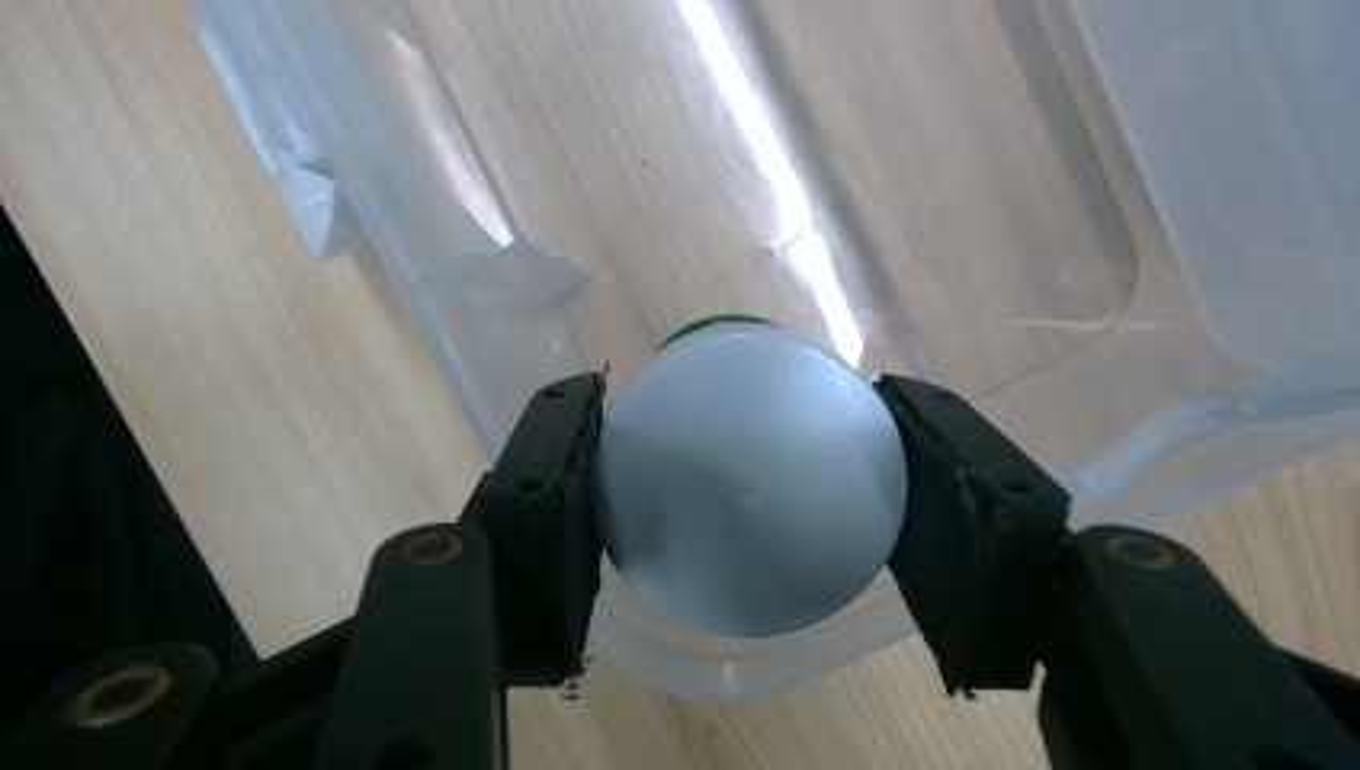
In reality, the small bottle is 3.8 cm wide.
Seen from the camera, the small bottle lies at a depth of 8.4 cm.
